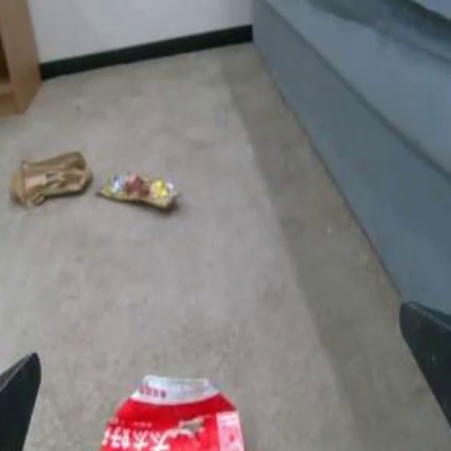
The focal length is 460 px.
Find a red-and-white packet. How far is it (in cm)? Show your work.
Position in the image: (172, 442)
Edges: (103, 435), (242, 439)
Size in pixels = sqrt((242 - 103)^2 + (439 - 435)^2) = 139 px
Actual size: about 15.1 cm
Distance = focal length * actual size / size in pixels = 460 * 15.1 / 139 = 50.0 cm
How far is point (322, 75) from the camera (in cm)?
83.8
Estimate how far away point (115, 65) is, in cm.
173.2
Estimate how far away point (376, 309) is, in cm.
61.5
